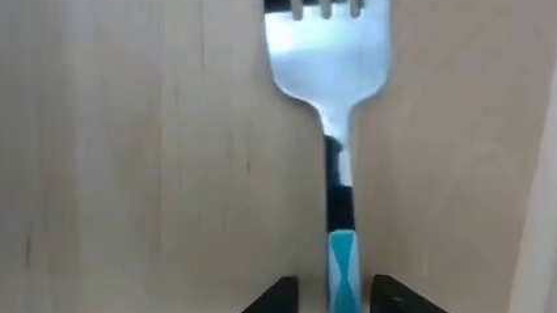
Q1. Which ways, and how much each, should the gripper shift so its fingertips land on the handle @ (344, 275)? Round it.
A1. right by 0 cm, up by 1 cm, back by 1 cm

